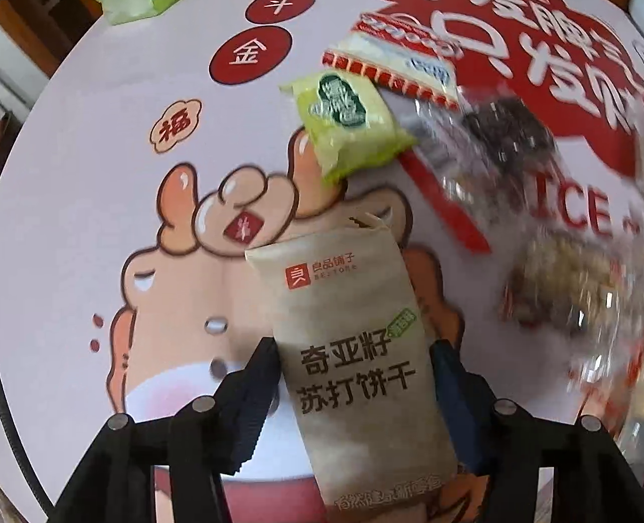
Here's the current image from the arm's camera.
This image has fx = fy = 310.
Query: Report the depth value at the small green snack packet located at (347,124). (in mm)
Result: 125
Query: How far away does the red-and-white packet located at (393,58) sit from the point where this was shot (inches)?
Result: 4.7
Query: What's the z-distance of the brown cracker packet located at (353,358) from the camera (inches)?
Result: 4.2
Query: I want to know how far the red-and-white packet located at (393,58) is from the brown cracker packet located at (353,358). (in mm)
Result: 132
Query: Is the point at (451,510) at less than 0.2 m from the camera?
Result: yep
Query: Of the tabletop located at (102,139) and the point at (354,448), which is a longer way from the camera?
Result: tabletop located at (102,139)
